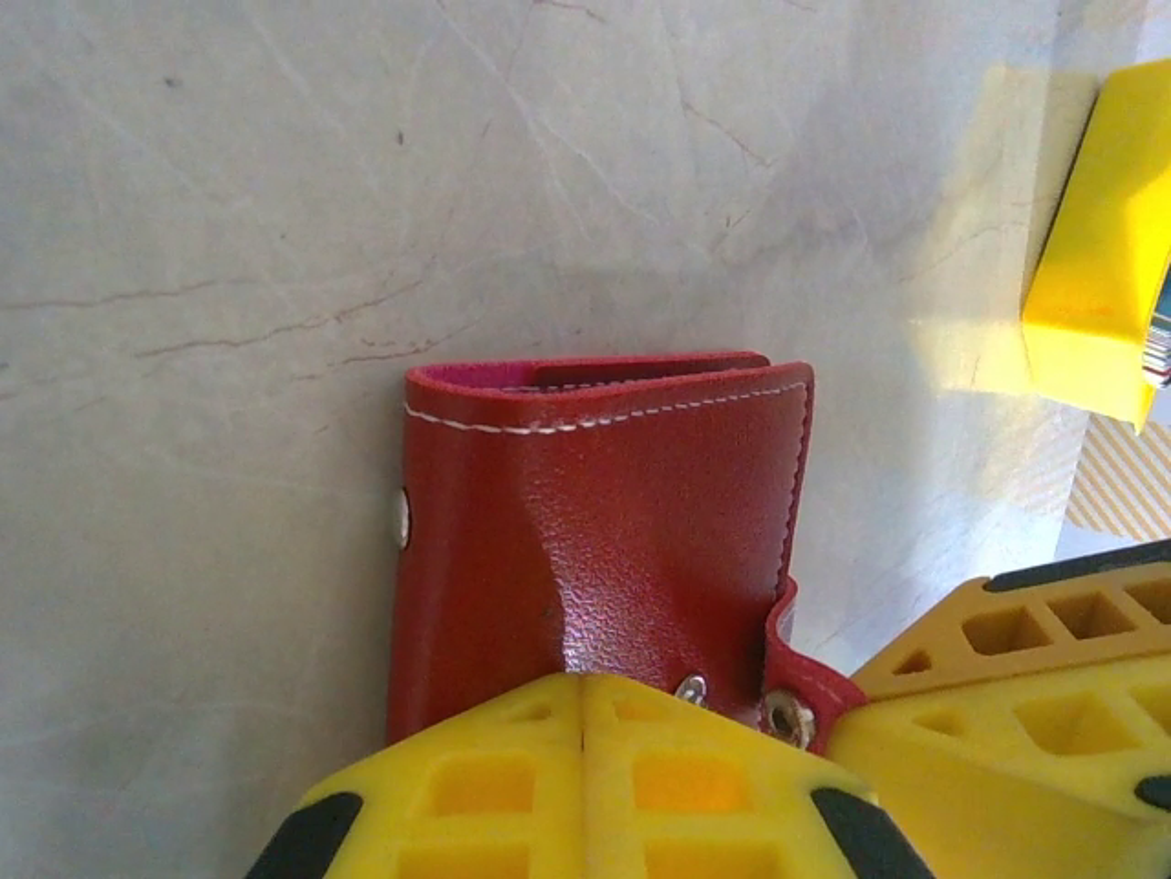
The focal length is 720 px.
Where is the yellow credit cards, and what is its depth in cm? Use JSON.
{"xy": [1096, 257], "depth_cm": 25.7}
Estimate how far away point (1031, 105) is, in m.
0.22
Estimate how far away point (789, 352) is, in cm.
14.3
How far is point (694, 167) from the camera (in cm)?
10.8
